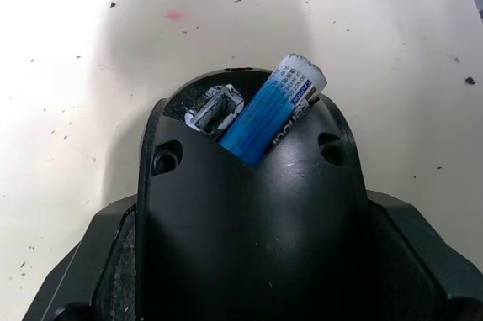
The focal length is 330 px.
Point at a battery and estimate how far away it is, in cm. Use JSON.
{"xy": [289, 91], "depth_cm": 8.8}
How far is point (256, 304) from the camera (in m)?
0.073
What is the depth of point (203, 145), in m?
0.084
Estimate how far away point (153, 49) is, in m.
0.130
